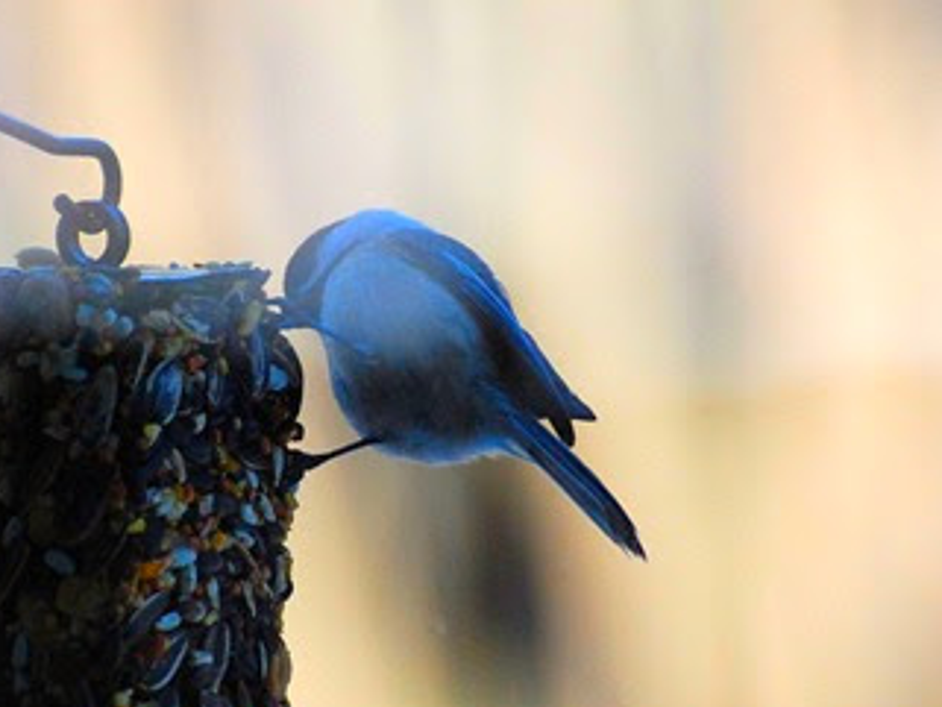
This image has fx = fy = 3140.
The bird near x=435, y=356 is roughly 6.5 centimetres across.
